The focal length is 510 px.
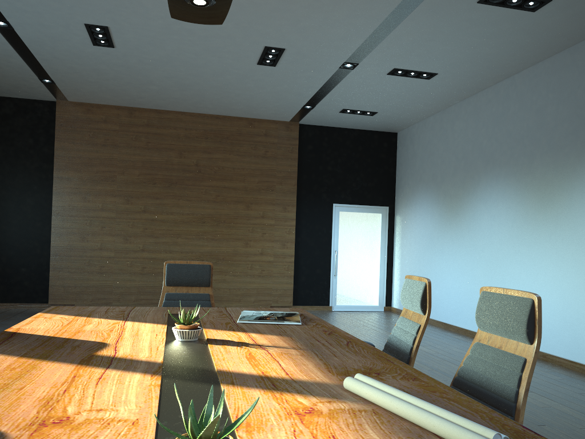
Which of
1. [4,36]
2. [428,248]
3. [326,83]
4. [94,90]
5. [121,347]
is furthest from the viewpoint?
[428,248]

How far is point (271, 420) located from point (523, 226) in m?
6.11

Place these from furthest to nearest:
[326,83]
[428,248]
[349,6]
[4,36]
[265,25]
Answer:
[428,248] > [326,83] > [4,36] > [265,25] > [349,6]

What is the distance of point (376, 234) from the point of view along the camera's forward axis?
10449mm

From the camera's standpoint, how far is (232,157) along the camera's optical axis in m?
9.66

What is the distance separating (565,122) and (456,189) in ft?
7.93

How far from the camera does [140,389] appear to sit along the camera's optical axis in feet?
5.31

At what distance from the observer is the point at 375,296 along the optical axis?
411 inches

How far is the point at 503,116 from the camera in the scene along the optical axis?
280 inches

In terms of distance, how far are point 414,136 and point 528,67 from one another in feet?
10.7

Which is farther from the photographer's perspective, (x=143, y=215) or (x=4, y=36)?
(x=143, y=215)

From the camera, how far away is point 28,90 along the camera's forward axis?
27.7 feet

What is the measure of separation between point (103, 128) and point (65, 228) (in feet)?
6.29

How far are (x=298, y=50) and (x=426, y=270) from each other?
4653mm

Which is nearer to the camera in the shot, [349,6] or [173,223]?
[349,6]

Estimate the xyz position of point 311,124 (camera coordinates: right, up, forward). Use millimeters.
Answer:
(371, 2355, 10106)

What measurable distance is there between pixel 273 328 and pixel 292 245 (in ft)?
23.0

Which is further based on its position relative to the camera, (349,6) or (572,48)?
(572,48)

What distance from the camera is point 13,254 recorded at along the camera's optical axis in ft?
29.2

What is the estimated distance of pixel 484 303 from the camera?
2302 millimetres

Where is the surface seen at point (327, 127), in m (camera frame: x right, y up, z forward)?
(0.70, 2.32, 10.19)

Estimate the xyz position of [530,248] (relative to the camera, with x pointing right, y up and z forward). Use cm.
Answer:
(303, -7, 645)

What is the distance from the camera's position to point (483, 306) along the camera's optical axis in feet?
7.56
